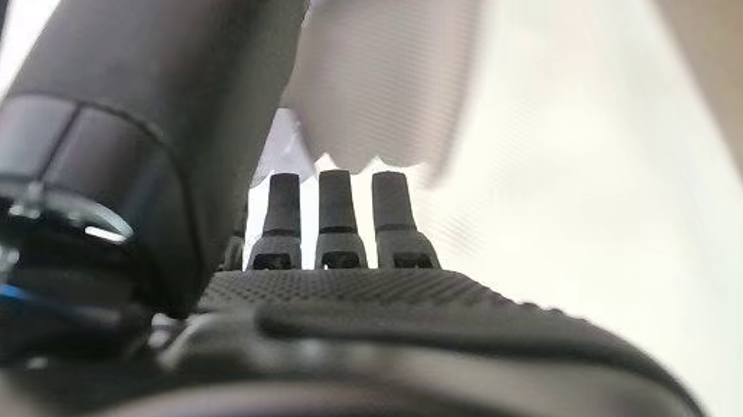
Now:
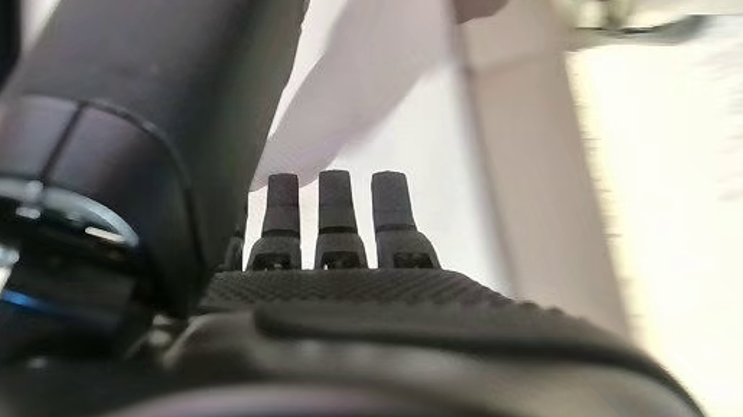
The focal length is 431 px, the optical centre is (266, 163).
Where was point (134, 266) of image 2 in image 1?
on the gripper
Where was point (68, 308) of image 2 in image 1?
on the gripper
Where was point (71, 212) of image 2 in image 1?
on the gripper
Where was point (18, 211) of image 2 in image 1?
on the gripper
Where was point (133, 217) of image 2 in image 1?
on the gripper
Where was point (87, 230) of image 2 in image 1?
on the gripper
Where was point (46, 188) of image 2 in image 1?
on the gripper
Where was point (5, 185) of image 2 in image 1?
on the gripper
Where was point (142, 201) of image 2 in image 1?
on the gripper
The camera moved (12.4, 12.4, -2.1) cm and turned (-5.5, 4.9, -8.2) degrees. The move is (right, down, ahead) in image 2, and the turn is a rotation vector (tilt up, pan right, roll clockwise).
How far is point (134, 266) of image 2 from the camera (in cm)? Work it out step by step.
Match in image 1: it moves with the camera, so can't triangulate
Estimated depth ≈ 5.6 cm
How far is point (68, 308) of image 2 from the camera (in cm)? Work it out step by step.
Match in image 1: it moves with the camera, so can't triangulate
Estimated depth ≈ 5.2 cm
